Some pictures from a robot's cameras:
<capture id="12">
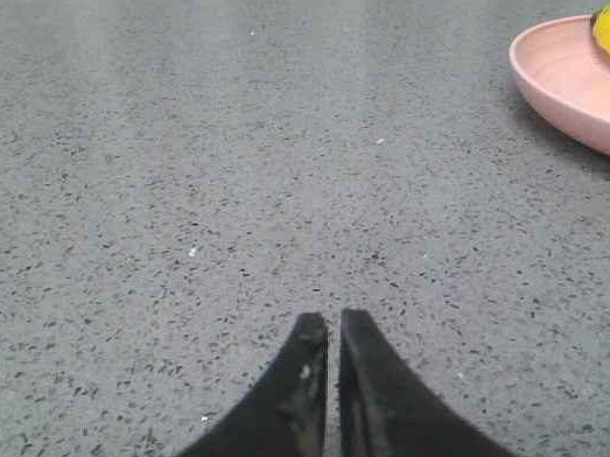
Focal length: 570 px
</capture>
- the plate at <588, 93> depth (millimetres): 320
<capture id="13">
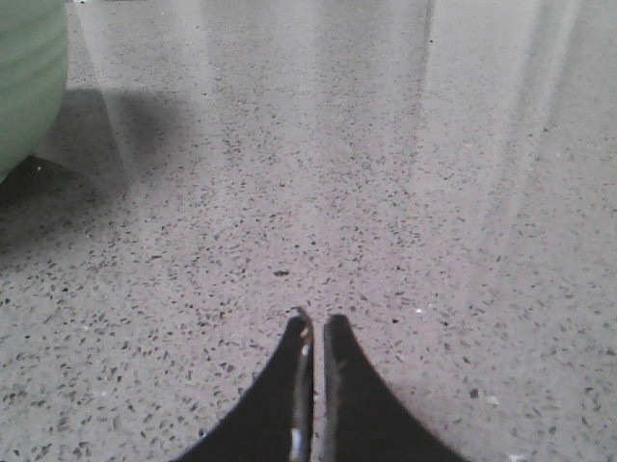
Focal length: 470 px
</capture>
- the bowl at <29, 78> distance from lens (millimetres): 198
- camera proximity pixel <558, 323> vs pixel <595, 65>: pixel <558, 323>
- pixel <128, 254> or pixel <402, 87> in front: pixel <128, 254>
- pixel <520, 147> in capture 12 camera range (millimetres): 279
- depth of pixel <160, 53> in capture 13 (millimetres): 416
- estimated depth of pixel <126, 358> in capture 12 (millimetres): 177
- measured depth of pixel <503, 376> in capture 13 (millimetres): 152
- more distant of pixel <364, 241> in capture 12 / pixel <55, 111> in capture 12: pixel <55, 111> in capture 12
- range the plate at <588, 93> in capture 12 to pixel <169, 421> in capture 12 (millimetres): 285
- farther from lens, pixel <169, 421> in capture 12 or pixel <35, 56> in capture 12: pixel <35, 56> in capture 12
